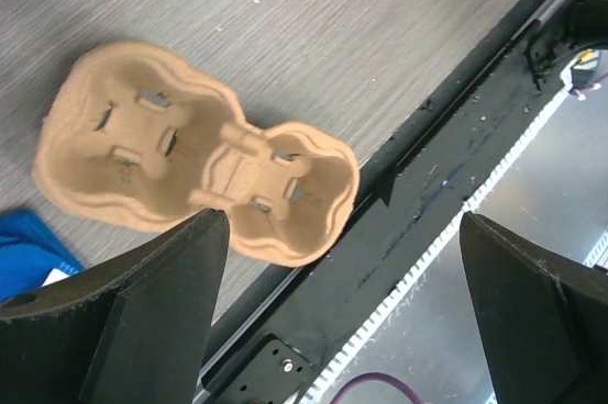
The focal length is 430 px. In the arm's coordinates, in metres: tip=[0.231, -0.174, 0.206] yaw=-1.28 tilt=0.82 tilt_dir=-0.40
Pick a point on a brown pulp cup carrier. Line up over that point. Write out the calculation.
Brown pulp cup carrier: at (147, 141)
Spot straight below the gripper: (195, 131)
Offset right in the image ≈ -0.027 m
Offset up in the image ≈ -0.007 m
Image right, in the arm's axes = (cos(yaw), sin(yaw)) = (cos(-1.28), sin(-1.28)) = (0.287, -0.958)
Image up, in the arm's axes = (-sin(yaw), cos(yaw)) = (0.958, 0.287)
Move = offset right × image right + offset up × image up = -0.027 × (0.287, -0.958) + (-0.007) × (0.958, 0.287) = (-0.014, 0.024) m
New position = tip + move = (0.231, -0.174) + (-0.014, 0.024) = (0.217, -0.150) m
Distance to move = √((-0.014)² + 0.024²) = 0.028 m
Lined up to begin with (within 0.02 m)? 0.028 ≥ 0.02, so no
